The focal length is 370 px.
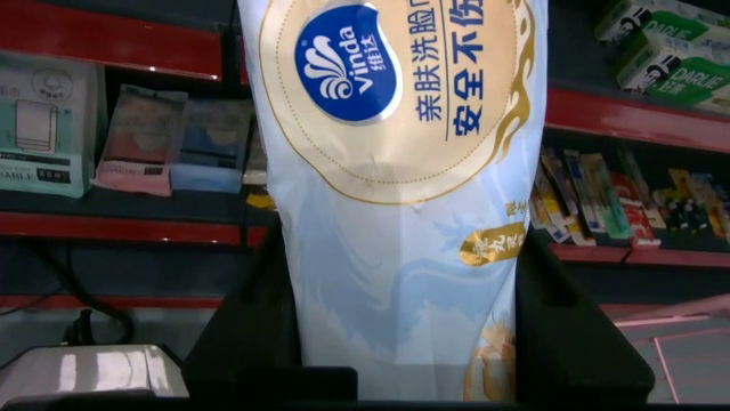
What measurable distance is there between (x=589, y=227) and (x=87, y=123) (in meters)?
1.01

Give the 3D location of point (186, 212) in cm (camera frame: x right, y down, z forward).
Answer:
(-31.2, 0.5, 66.7)

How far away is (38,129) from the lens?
0.59m

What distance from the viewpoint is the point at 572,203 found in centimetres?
85.4

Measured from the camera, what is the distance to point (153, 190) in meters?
0.65

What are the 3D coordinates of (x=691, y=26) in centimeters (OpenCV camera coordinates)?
(37.9, -21.1, 42.7)

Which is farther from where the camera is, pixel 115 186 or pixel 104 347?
pixel 104 347

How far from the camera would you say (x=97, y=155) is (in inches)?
25.39

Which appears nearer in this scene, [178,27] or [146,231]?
[178,27]

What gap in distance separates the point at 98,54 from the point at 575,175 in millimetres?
942

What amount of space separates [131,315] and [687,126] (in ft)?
3.98

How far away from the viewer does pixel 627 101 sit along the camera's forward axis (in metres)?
0.41

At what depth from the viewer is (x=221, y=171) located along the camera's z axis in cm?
66.9

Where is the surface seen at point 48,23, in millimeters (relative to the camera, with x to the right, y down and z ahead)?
(-242, -145, 289)

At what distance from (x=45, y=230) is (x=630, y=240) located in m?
1.18

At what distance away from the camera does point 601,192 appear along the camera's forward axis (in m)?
0.90

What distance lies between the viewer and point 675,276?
131.4 cm

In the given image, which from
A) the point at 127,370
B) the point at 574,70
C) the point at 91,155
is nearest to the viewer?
the point at 574,70

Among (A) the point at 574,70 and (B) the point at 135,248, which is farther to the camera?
(B) the point at 135,248

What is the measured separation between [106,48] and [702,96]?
0.60 meters

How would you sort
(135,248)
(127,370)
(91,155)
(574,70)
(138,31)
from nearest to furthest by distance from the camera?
(138,31), (574,70), (91,155), (127,370), (135,248)

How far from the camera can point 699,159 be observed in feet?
3.38

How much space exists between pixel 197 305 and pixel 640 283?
1.42 m
